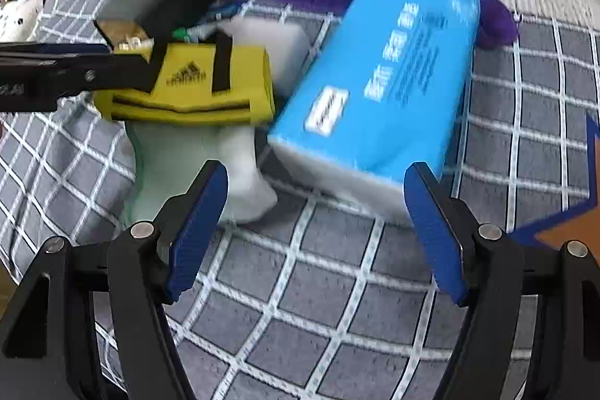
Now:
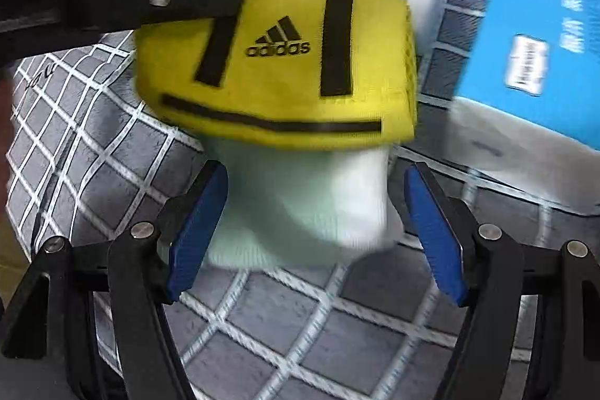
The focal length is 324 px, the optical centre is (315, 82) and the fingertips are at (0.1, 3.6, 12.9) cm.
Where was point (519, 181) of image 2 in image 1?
[348, 200]
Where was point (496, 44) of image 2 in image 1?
[311, 93]
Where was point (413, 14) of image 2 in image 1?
[271, 65]
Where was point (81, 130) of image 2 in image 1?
[43, 160]
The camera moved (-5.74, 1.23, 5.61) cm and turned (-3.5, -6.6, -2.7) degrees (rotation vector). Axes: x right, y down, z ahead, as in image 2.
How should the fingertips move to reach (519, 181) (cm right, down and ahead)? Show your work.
Same point in image 1: (348, 200)
Lens distortion: too large to triangulate
Estimated depth ≈ 12.4 cm
Right of the camera ≈ 9.5 cm
Down from the camera ≈ 4.6 cm
From the fingertips = (right, down, depth) − fingertips = (9.5, 4.6, 12.4) − (0.1, 3.6, 12.9) = (9.4, 1.0, -0.5) cm
Is that point where the fingertips would close? no
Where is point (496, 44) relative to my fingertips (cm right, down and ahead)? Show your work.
Same point in image 1: (311, 93)
Lens distortion: too large to triangulate
Estimated depth ≈ 11.5 cm
Right of the camera ≈ 7.3 cm
Down from the camera ≈ -1.6 cm
From the fingertips = (right, down, depth) − fingertips = (7.3, -1.6, 11.5) − (0.1, 3.6, 12.9) = (7.2, -5.2, -1.4) cm
Is that point where the fingertips would close? no
